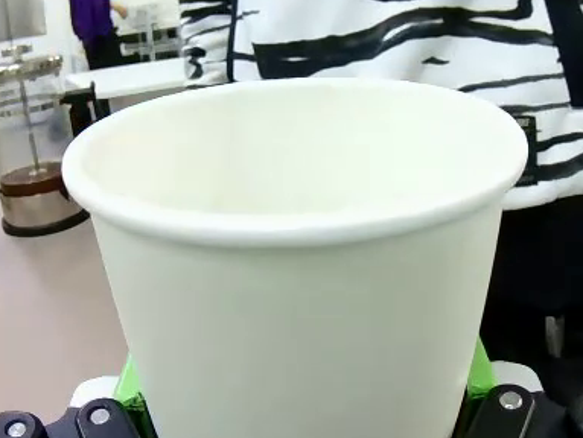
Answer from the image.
(1) Which lies at a shorter distance from the camera: the point at <282, 332> or the point at <87, 377>?
Solution: the point at <282, 332>
(2) The point at <282, 332> and the point at <297, 359>: distance?
Solution: ~0.2 inches
(3) In this image, is the point at <73, 384> over 20 inches away from the camera? (Y/N)
Solution: N
